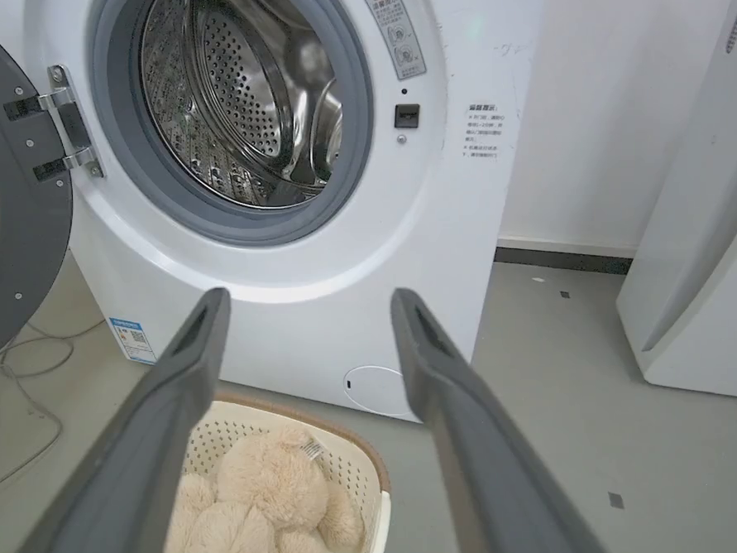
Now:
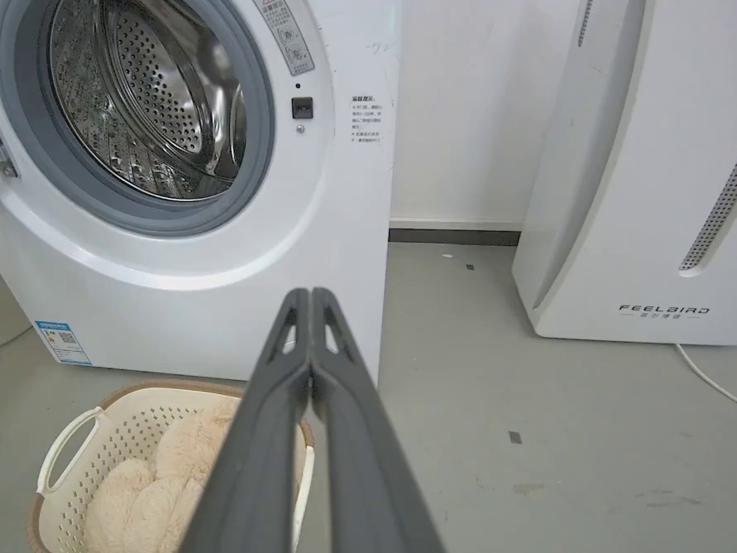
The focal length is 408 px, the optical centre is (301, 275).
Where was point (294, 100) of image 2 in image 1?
[399, 107]
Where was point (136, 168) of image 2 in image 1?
[214, 171]
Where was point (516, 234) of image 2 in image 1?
[625, 262]
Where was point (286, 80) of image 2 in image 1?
[392, 85]
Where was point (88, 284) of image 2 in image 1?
[163, 287]
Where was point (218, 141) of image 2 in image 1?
[297, 146]
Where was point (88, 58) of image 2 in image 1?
[176, 59]
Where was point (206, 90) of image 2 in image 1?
[290, 93]
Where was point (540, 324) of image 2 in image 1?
[651, 369]
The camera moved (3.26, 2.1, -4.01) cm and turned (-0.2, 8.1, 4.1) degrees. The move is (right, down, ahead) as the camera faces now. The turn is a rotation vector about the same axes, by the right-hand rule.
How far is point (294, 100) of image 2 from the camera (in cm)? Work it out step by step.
In image 1: (399, 107)
Lens distortion: small
With the camera's turn undone = (399, 107) rotated by (0.2, -8.1, -4.1) degrees = (328, 105)
Disparity in x = 328 - 294 = 34 px
Pixels from centre = 328 - 301 = 27 px
Depth = (focal length * move right - pixels from centre * move ahead) / disparity = (408 * 3.26 - 27 * (-4.01)) / 34 = (1330.08 - (-108.27)) / 34 = 1438.35 / 34 = 42.3 cm
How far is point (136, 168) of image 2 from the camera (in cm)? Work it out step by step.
In image 1: (214, 171)
Lens distortion: small
With the camera's turn undone = (214, 171) rotated by (0.2, -8.1, -4.1) degrees = (144, 174)
Disparity in x = 144 - 136 = 8 px, too small to triangulate
Depth ~ 81.6 cm
